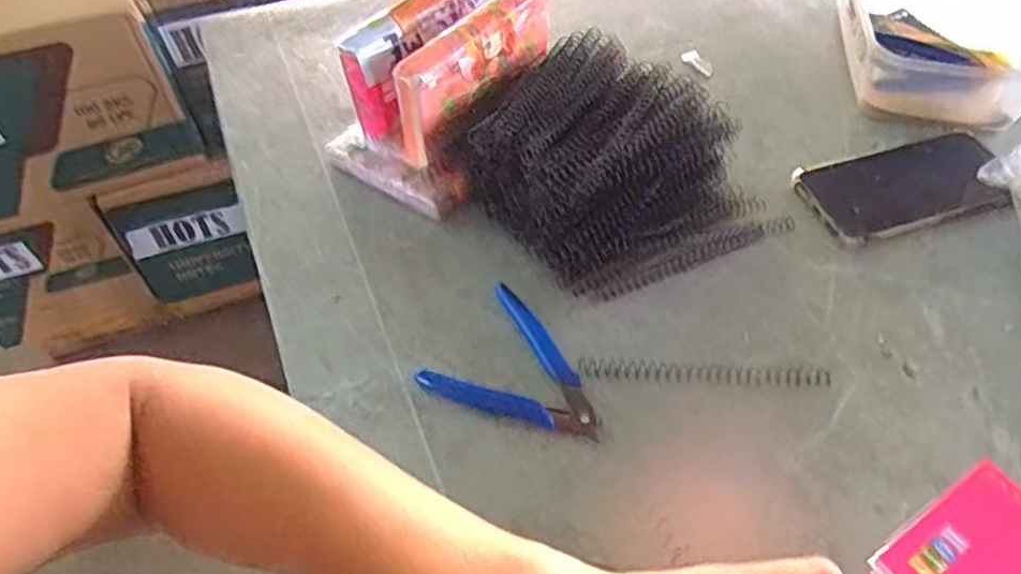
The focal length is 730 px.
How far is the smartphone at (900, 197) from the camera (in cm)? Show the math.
Edge pixels: (804, 201), (994, 156)
Real size across the view: about 15.3 cm
Size in the image = sqrt((994 - 804)^2 + (201 - 156)^2) = 195 px
Depth = focal length * real size / size in the image = 730 * 15.3 / 195 = 57.3 cm
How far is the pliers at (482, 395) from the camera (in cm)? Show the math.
Edge pixels: (414, 376), (596, 440)
Real size across the view: about 12.2 cm
Size in the image = sqrt((596 - 414)^2 + (440 - 376)^2) = 193 px
Depth = focal length * real size / size in the image = 730 * 12.2 / 193 = 46.1 cm
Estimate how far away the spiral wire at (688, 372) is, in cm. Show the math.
Edge pixels: (576, 367), (831, 377)
Real size across the view: about 16.2 cm
Size in the image = sqrt((831 - 576)^2 + (377 - 367)^2) = 255 px
Depth = focal length * real size / size in the image = 730 * 16.2 / 255 = 46.4 cm
